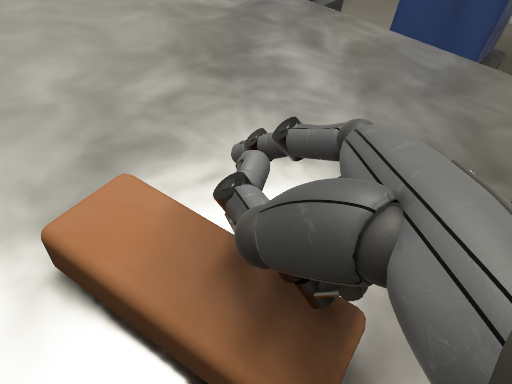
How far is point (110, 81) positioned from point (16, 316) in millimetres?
189

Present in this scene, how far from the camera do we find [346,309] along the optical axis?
5.54 inches

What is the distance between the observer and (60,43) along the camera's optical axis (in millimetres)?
323

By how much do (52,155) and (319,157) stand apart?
6.63 inches

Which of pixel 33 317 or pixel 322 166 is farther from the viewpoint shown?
pixel 322 166

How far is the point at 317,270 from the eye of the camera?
0.288 feet

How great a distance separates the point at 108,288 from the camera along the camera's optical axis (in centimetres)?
14.2

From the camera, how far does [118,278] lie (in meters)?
0.141

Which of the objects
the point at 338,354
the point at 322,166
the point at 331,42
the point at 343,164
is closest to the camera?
the point at 343,164

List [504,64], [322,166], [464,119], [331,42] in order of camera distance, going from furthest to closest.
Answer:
1. [504,64]
2. [331,42]
3. [464,119]
4. [322,166]

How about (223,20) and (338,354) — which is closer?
(338,354)

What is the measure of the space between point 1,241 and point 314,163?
17.5 cm

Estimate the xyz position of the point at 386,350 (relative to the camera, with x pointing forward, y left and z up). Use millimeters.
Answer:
(160, -55, -67)

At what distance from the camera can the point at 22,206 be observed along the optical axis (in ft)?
0.643

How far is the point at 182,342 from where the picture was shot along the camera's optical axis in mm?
130

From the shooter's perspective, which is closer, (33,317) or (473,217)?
(473,217)

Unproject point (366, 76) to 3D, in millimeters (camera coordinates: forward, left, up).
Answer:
(332, -97, 101)

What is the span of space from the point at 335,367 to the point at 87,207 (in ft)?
0.386

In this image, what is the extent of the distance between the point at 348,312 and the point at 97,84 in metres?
0.243

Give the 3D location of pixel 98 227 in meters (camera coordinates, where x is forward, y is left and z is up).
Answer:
(0.157, 0.065, -0.015)

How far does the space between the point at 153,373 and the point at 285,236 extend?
92mm

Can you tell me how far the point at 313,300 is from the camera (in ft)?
0.421

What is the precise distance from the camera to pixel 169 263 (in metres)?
0.148
